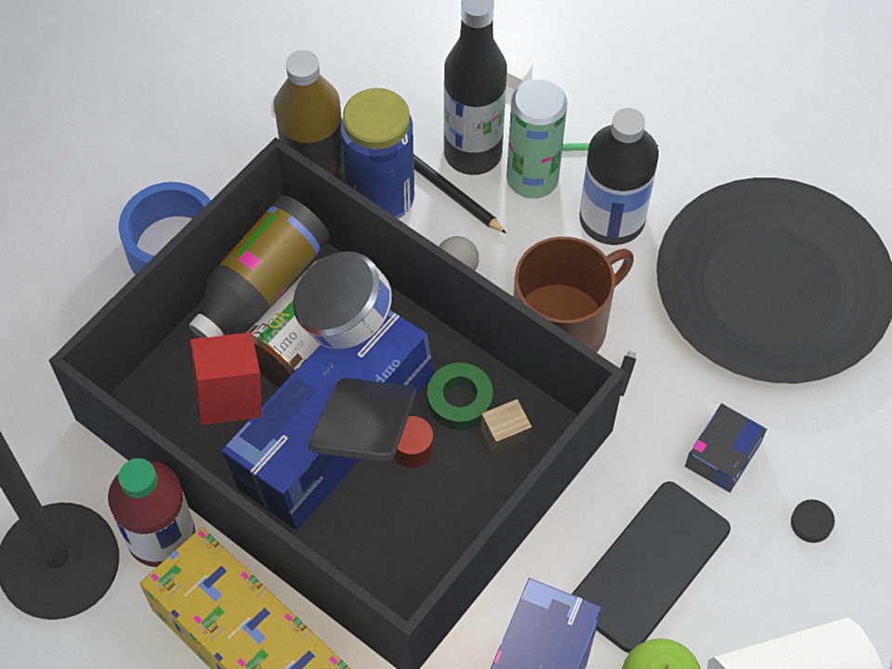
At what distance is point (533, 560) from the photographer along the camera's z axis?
1466 mm

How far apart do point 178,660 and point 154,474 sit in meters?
0.178

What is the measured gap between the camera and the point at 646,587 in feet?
4.744

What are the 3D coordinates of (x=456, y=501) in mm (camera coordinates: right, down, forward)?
(10, 151, 1490)

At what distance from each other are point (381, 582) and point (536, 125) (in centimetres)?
44.5

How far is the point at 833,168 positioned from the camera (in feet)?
5.471

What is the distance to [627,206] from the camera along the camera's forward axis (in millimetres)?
1563

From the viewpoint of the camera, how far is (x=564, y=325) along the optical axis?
1.485 metres

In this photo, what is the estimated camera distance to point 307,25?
1753 millimetres

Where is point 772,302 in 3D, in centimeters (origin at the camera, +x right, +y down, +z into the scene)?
(31.5, -3.1, 158.8)

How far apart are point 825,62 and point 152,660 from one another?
91.9 cm

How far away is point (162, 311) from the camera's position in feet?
5.027

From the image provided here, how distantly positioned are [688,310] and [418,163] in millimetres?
311

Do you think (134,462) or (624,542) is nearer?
(134,462)

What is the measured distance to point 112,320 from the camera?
146.2 cm

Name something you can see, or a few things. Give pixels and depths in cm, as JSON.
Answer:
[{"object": "cube", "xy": [518, 72], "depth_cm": 169.6}, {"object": "plug", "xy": [629, 368], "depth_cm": 155.1}]

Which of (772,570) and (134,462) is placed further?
(772,570)
